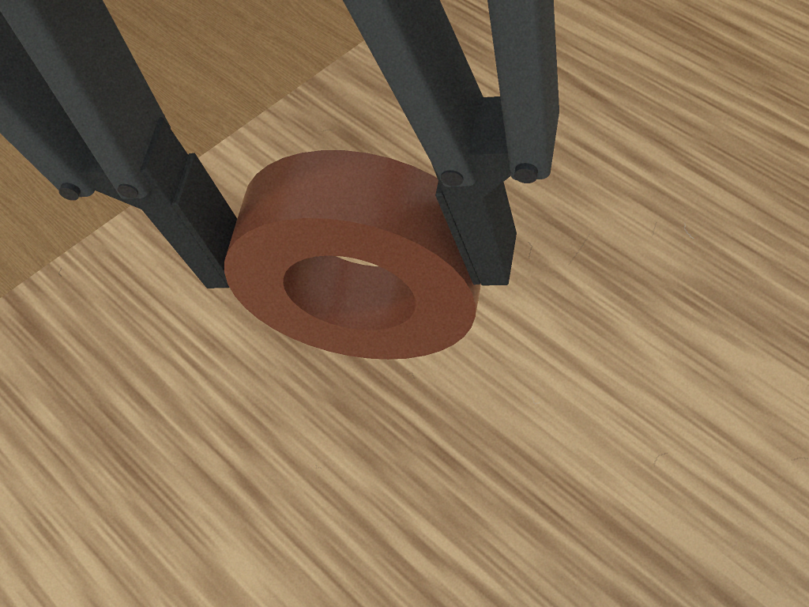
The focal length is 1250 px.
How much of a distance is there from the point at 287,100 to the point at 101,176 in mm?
427

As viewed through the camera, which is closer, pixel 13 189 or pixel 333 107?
pixel 333 107

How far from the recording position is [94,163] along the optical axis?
27.7cm

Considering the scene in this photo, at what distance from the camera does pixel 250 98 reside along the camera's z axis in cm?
209.9

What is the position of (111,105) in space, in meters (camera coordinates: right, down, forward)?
(-0.060, -0.041, 0.258)

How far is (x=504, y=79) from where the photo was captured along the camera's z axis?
0.224 metres

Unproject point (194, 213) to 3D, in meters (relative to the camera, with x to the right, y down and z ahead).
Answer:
(-0.048, -0.021, 0.288)

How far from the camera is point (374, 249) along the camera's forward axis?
27.8 centimetres

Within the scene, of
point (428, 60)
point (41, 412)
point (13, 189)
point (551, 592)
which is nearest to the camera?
point (428, 60)

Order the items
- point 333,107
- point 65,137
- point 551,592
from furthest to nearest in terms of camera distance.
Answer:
point 333,107 → point 551,592 → point 65,137

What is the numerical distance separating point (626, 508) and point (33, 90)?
32.9 centimetres

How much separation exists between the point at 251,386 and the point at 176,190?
30.2cm

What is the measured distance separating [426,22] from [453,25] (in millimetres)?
500

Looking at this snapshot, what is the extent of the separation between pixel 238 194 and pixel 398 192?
1.275 feet

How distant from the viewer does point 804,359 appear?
1.805ft

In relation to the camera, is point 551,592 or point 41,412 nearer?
point 551,592

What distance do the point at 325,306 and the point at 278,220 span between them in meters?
0.041

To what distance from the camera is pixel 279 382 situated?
0.577m

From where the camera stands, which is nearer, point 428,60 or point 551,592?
point 428,60

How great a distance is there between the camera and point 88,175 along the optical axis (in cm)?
27.7

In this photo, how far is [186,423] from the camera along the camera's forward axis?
0.569 m

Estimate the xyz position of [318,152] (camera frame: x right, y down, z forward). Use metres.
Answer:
(-0.019, -0.034, 0.282)

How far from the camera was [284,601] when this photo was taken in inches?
20.05
